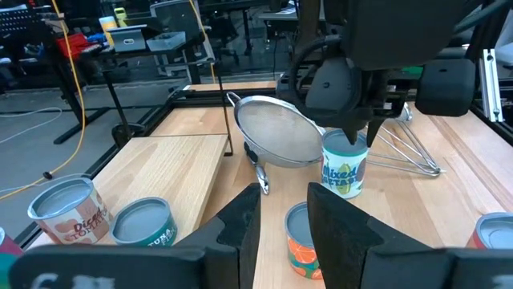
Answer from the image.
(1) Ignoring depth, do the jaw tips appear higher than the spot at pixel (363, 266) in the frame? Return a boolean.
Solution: True
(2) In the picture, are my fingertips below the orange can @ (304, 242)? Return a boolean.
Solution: False
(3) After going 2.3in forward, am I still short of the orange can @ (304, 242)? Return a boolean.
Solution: True
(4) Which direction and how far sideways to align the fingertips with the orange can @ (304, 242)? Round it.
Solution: 0.04m right
